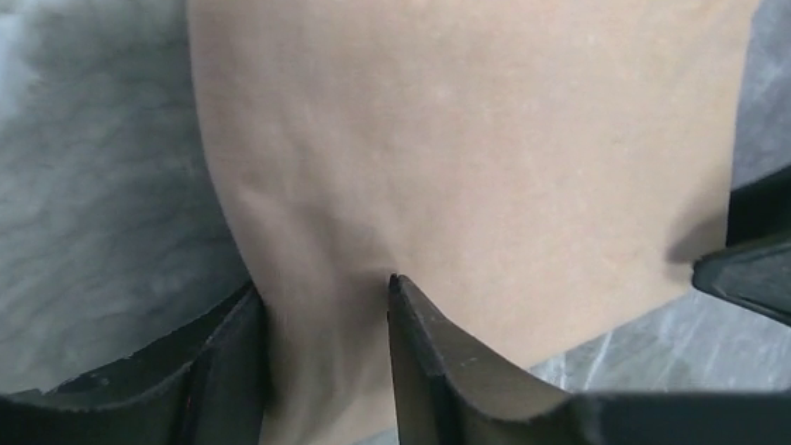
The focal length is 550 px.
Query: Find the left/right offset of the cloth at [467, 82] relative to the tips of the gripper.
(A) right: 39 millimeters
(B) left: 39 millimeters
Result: A
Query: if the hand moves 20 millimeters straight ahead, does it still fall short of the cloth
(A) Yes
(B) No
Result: A
